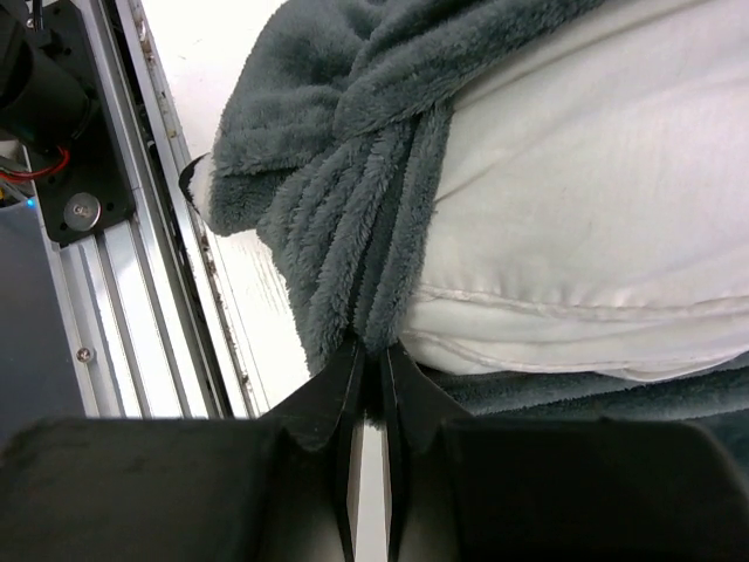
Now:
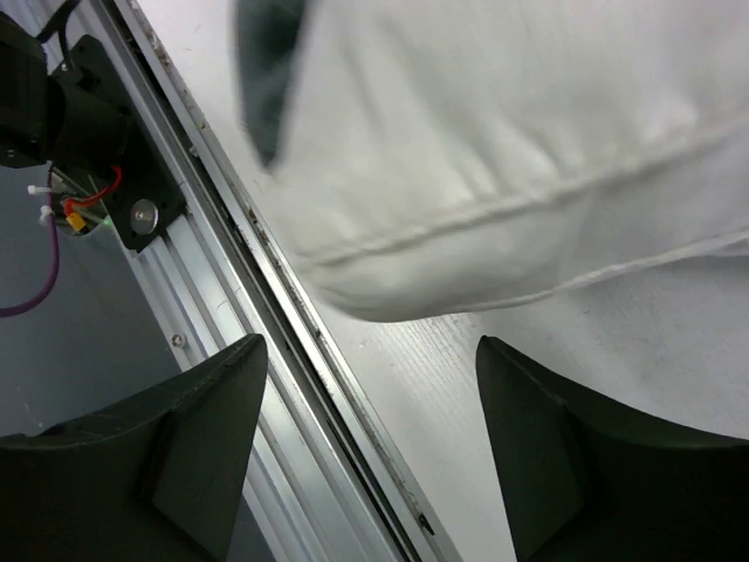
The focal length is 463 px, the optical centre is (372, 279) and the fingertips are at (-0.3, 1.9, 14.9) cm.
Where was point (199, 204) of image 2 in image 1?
[150, 214]
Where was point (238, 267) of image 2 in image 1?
[175, 290]
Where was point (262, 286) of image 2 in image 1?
[196, 318]
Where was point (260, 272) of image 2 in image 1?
[198, 302]
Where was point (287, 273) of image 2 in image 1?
[227, 310]
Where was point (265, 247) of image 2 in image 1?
[209, 278]
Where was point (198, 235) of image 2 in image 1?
[138, 245]
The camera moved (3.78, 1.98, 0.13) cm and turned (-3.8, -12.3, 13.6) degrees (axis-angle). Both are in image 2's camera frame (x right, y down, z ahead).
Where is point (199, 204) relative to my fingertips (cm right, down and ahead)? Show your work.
Same point in image 1: (150, 214)
Lens distortion: small
Without the rotation = (150, 214) rotated by (3.8, 12.3, -13.6) degrees = (249, 228)
Disparity in x = 249 - 199 = 50 px
Pixels from centre = 249 - 372 = -123 px
Depth = (focal length * move right - pixels from centre * move ahead) / disparity = (463 * 3.78 - (-123) * 0.13) / 50 = (1750.14 - (-15.99)) / 50 = 1766.13 / 50 = 35.3 cm
Right of the camera = (x - centre x) * depth / focal length = (199 - 372) * 35.3 / 463 = -13.2 cm
Down from the camera = (y - centre y) * depth / focal length = (204 - 279) * 35.3 / 463 = -5.7 cm
Offset = (right, down, depth) - fingertips = (-13.2, -5.7, 35.3) - (-0.3, 1.9, 14.9) = (-12.9, -7.6, 20.4) cm
Between the fingers? no
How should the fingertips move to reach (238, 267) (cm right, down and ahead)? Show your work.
Same point in image 1: (175, 290)
Lens distortion: small
Without the rotation = (175, 290) rotated by (3.8, 12.3, -13.6) degrees = (287, 291)
Disparity in x = 287 - 238 = 49 px
Pixels from centre = 287 - 372 = -85 px
Depth = (focal length * move right - pixels from centre * move ahead) / disparity = (463 * 3.78 - (-85) * 0.13) / 49 = (1750.14 - (-11.05)) / 49 = 1761.19 / 49 = 35.9 cm
Right of the camera = (x - centre x) * depth / focal length = (238 - 372) * 35.9 / 463 = -10.4 cm
Down from the camera = (y - centre y) * depth / focal length = (267 - 279) * 35.9 / 463 = -0.9 cm
Offset = (right, down, depth) - fingertips = (-10.4, -0.9, 35.9) - (-0.3, 1.9, 14.9) = (-10.1, -2.8, 21.0) cm
Between the fingers? no
